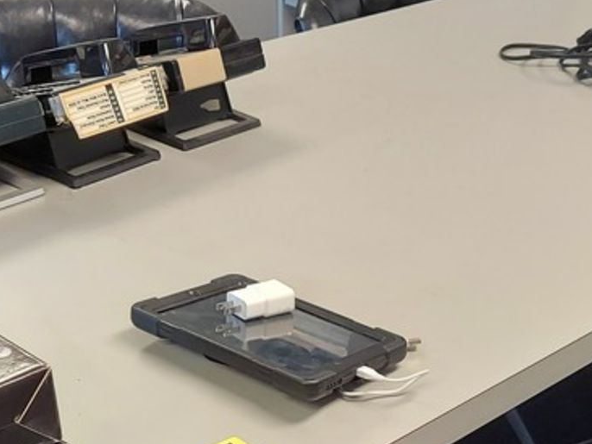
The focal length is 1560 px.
1. So is the point at x=190, y=232 further from the camera than 2 m, would you say? (Y/N)
N
2. How much distance lies between the tablet in rugged case @ x=272, y=341 and the point at x=189, y=146, point to point, in meters?
around 0.44 m
3. Is the camera more than 0.7 m away from the tablet in rugged case? (Y/N)
Y
4. More than 2 m between the camera and the point at x=200, y=238? (Y/N)
N
